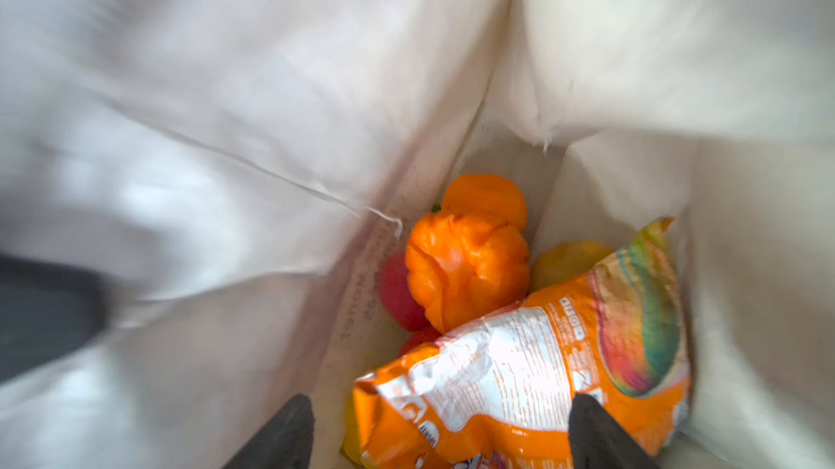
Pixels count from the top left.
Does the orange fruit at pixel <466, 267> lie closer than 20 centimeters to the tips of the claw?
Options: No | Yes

Yes

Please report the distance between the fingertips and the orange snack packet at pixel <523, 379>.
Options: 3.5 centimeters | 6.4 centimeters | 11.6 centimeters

6.4 centimeters

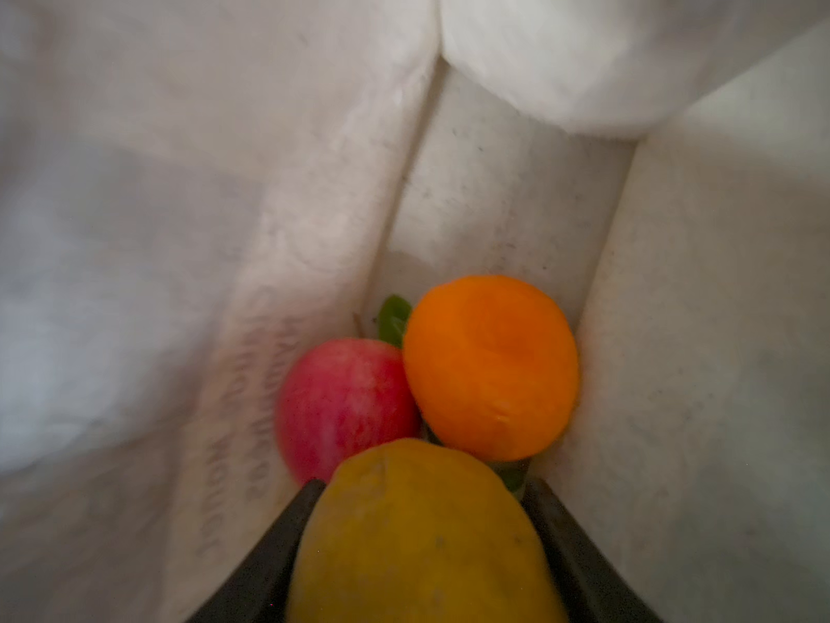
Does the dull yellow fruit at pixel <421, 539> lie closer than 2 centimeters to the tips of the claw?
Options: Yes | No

No

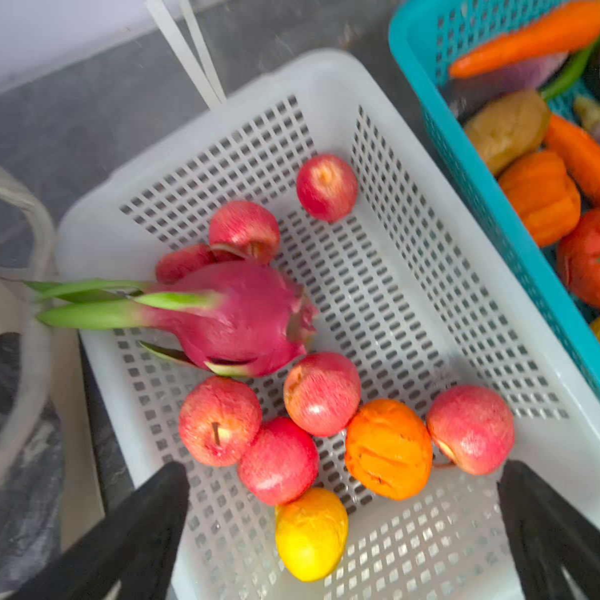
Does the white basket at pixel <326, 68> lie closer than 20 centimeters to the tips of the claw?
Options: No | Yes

No

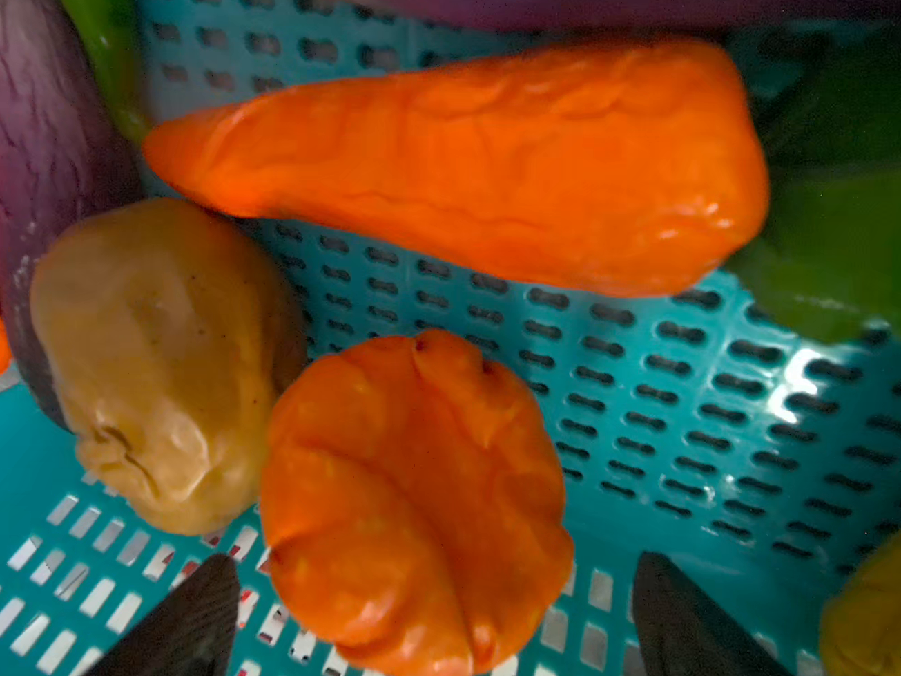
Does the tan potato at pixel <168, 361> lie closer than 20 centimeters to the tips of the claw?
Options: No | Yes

Yes

